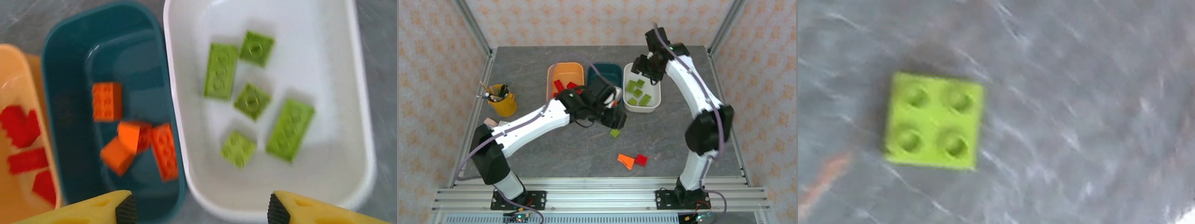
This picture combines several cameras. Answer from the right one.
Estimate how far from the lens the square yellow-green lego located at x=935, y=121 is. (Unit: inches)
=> 9.8 inches
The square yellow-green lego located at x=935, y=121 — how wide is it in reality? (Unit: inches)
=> 1.3 inches
